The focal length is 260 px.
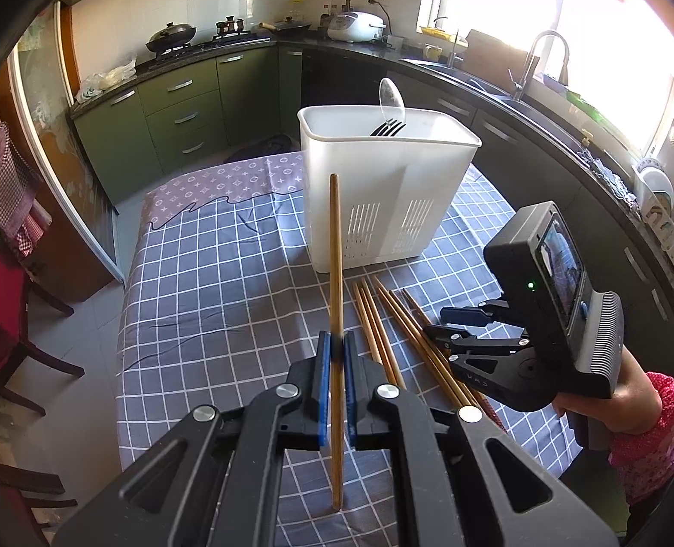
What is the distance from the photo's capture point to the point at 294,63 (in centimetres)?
115.5

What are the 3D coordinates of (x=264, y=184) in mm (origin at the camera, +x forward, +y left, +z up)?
(361, 105, 131)

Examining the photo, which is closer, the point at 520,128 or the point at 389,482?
the point at 389,482

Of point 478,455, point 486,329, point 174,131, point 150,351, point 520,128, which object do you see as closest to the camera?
point 478,455

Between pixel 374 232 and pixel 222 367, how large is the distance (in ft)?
0.618

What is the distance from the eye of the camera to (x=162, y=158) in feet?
4.135

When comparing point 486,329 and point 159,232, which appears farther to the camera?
point 159,232

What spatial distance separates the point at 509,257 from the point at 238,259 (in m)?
0.263

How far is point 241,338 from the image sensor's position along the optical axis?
23.5 cm

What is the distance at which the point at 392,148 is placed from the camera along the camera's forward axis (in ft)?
0.534

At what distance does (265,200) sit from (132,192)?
5.178 ft

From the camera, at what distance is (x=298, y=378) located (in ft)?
0.277

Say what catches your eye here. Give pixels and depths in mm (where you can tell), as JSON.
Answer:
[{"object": "sink tap", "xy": [526, 71]}, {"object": "single chopstick", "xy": [336, 269]}, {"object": "spoon", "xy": [391, 102], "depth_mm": 181}, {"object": "checked grey-blue tablecloth", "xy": [217, 295], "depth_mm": 258}, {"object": "white utensil holder", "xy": [389, 196], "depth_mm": 205}]

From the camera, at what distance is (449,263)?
306mm

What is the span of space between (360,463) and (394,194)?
0.225 m

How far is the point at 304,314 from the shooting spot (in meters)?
0.254

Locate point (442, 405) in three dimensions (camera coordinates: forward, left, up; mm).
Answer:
(210, -99, -123)

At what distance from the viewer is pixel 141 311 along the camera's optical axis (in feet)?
0.771
